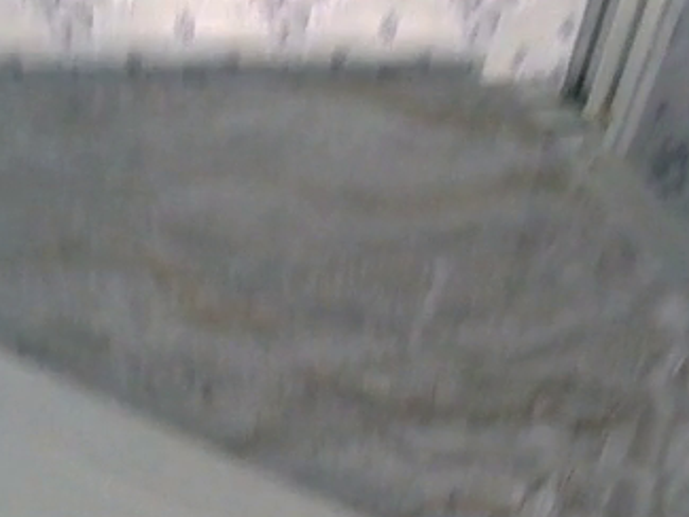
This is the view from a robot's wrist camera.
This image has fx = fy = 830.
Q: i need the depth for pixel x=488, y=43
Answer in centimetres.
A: 52.1 centimetres.
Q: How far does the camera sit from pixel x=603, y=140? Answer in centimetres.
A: 49.5 centimetres.
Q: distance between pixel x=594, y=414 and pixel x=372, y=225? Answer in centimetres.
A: 13.0 centimetres.
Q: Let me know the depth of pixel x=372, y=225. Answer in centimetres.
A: 36.9 centimetres.
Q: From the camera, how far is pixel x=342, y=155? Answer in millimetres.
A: 411 millimetres.
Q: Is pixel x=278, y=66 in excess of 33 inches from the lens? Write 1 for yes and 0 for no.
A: 0
